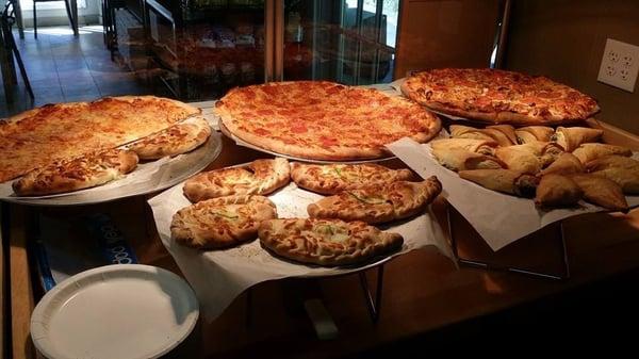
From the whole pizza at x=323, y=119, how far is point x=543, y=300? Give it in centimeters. Best guess: 62 centimeters.
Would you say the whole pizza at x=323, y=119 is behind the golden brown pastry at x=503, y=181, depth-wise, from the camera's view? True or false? True
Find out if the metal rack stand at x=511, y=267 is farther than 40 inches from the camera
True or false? True
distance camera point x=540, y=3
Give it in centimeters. About 214 centimeters.
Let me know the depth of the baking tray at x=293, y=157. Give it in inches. It's roughly 60 inches from the lens.
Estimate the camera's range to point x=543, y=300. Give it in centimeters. About 138 centimeters.
